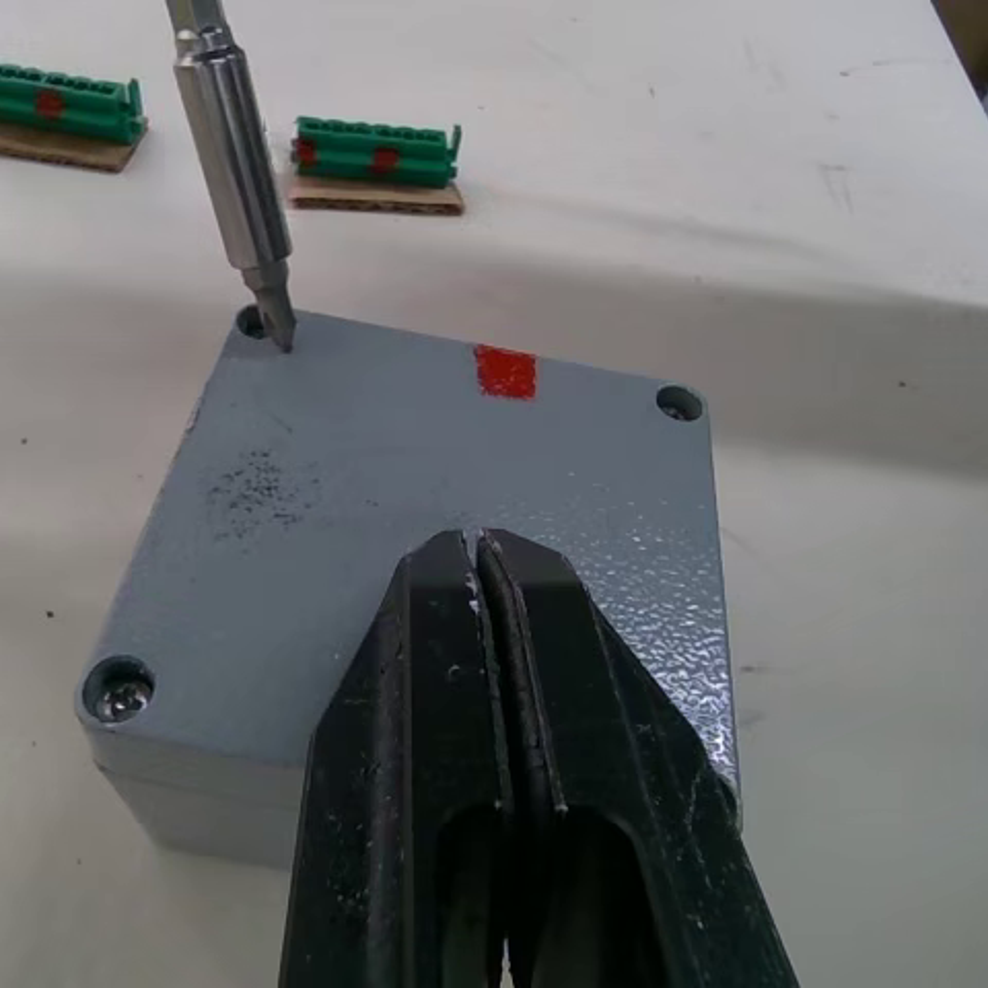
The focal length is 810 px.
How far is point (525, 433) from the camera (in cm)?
11.8
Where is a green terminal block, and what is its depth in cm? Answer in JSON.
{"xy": [334, 149], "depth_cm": 22.5}
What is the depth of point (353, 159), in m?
0.226
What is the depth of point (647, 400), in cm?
12.5
